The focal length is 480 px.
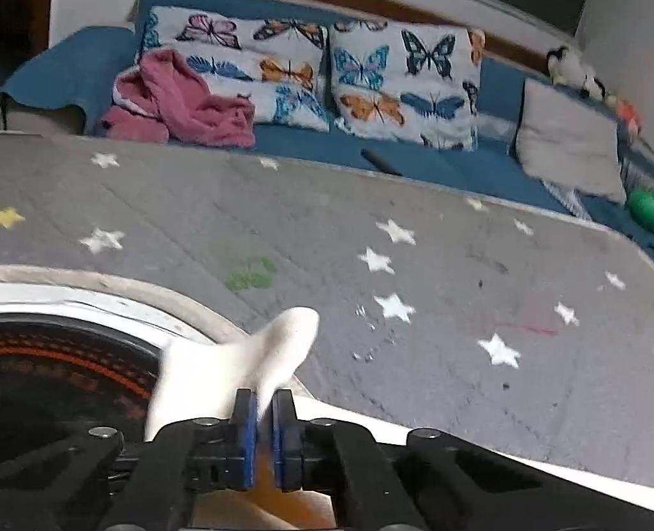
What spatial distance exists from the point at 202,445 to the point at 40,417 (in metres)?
0.12

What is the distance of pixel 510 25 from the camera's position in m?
2.25

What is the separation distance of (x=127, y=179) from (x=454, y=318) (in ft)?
0.82

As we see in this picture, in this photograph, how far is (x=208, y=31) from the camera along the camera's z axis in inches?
55.47

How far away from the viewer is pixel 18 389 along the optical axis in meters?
0.17

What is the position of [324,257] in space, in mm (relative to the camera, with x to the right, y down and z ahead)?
(-2, -5, 309)

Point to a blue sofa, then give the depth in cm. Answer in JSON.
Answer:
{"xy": [439, 156], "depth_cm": 161.2}

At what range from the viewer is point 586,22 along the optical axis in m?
2.44

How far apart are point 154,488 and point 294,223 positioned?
273 millimetres

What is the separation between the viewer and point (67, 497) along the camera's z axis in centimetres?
6.1

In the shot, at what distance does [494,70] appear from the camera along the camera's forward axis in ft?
5.83

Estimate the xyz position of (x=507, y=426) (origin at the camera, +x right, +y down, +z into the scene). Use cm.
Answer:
(9.8, 8.3, 23.0)

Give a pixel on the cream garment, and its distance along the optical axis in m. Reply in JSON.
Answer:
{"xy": [242, 364], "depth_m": 0.187}

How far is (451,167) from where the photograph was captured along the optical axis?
1550 millimetres

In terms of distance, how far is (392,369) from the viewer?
0.795ft

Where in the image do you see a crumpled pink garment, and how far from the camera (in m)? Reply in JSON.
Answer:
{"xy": [191, 105], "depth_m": 1.202}

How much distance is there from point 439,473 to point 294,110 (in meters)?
1.45

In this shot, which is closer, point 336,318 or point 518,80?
point 336,318

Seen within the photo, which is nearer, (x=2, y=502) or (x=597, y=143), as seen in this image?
(x=2, y=502)

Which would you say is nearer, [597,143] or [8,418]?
[8,418]
